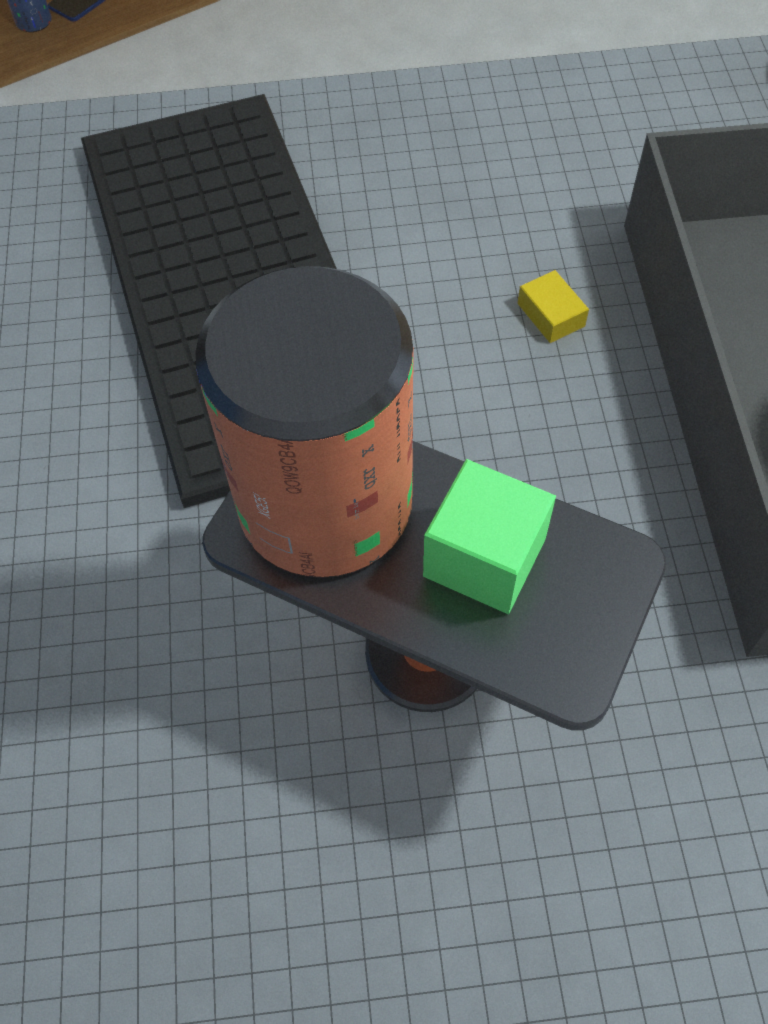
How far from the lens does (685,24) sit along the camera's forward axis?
1.92 m

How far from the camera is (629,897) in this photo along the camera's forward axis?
482mm

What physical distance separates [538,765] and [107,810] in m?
0.21

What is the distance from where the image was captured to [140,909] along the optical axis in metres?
0.48

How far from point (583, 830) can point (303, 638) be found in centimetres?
16.8

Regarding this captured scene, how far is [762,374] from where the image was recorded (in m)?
0.62

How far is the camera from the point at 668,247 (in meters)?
0.60

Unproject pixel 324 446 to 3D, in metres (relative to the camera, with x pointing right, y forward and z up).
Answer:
(-0.019, 0.345, 0.021)

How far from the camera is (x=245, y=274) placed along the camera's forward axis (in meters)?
0.65

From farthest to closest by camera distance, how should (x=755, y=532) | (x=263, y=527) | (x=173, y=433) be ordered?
(x=173, y=433)
(x=755, y=532)
(x=263, y=527)

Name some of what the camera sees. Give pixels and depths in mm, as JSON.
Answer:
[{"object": "cube", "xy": [487, 535], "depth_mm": 399}]

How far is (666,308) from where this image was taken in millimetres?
614

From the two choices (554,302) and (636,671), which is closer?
(636,671)

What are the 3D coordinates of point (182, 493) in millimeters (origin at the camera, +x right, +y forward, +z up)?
(-110, 576, 10)

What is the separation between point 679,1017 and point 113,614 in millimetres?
333

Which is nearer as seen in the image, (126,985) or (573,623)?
(573,623)

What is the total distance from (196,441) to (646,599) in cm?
27.7

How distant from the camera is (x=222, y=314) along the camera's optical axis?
36.1cm
